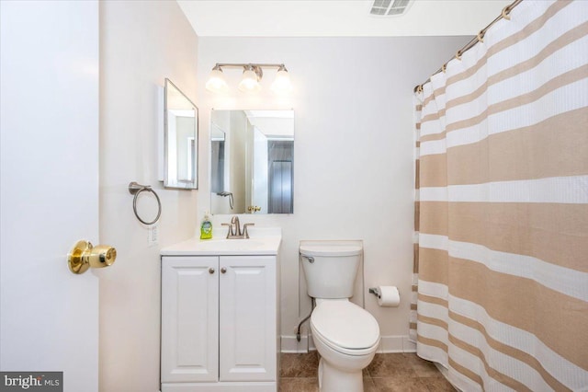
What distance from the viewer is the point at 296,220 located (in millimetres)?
1775

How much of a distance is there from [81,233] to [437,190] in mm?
1742

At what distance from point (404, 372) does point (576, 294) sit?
3.87ft

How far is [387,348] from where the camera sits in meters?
1.74

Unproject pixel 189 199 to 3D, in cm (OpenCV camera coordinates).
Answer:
(-74, 2, 162)

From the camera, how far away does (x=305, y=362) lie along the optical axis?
63.7 inches

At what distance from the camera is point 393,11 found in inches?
60.5

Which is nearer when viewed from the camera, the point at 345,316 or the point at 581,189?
the point at 581,189

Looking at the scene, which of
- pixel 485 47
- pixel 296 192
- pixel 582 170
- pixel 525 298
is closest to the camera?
pixel 582 170

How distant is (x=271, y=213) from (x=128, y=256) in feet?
3.12

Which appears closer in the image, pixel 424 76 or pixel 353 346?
pixel 353 346

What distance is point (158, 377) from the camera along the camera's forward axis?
1.21m

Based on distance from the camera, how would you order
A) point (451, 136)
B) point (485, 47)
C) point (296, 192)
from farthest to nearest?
point (296, 192) → point (451, 136) → point (485, 47)

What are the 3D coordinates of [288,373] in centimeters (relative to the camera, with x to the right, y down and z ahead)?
(-3, 117, 152)

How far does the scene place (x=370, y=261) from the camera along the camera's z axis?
177 centimetres

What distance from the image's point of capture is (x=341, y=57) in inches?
69.9

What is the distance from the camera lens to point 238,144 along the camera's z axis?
70.1 inches

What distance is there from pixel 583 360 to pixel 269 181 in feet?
5.42

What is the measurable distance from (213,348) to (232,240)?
2.13 feet

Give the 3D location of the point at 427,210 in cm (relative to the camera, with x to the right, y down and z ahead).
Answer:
(91, 10, 156)

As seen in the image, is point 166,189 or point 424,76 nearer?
point 166,189

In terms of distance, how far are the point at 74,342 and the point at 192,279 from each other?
75 cm

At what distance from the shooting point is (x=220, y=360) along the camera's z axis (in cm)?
123
